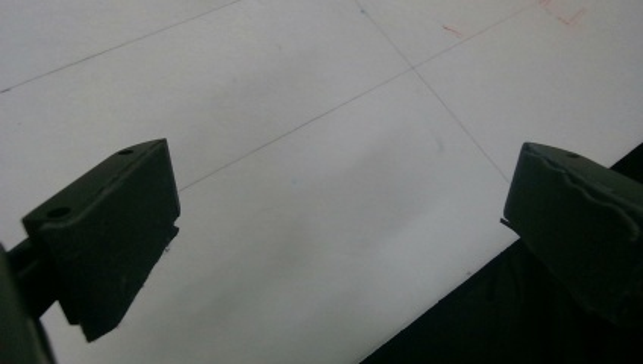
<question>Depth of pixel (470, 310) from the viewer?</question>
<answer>~147 mm.</answer>
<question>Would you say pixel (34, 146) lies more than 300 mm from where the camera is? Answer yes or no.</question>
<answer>No.</answer>
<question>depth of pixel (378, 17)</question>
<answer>~201 mm.</answer>
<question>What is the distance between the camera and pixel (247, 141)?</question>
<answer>~165 mm.</answer>
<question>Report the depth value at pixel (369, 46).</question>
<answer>~193 mm.</answer>
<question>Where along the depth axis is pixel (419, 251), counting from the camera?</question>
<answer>~154 mm.</answer>
